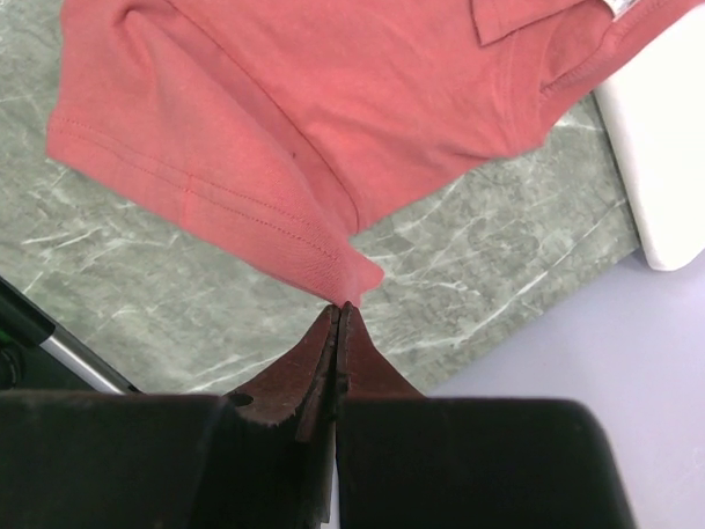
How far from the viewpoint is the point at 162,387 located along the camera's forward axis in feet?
1.072

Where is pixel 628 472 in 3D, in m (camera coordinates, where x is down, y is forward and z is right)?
(0.146, 0.314, 0.192)

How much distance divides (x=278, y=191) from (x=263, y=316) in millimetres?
179

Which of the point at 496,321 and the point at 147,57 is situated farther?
the point at 496,321

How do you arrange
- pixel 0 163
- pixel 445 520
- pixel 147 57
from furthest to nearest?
1. pixel 0 163
2. pixel 147 57
3. pixel 445 520

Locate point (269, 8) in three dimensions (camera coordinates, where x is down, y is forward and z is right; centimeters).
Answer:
(-13.9, 24.4, -4.5)

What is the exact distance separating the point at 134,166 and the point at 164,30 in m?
0.085

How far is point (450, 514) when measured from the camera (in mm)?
29

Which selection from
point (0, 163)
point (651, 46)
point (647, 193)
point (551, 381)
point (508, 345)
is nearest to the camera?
point (0, 163)

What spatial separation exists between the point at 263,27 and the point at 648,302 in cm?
38.8

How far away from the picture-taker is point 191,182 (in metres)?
0.173

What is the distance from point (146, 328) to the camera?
0.997ft

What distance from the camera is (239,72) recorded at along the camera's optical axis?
9.98 inches

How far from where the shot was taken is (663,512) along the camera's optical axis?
0.289 m

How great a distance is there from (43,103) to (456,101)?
9.25 inches

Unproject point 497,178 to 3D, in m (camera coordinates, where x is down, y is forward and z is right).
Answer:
(-0.063, 0.334, 0.107)

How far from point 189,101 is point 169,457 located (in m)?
0.180

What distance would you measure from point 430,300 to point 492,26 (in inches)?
7.79

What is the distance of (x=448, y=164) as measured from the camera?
0.307 m

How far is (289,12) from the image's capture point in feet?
0.814

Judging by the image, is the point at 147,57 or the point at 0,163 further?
the point at 0,163

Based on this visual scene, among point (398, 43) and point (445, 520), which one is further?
point (398, 43)

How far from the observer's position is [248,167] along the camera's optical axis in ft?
0.544
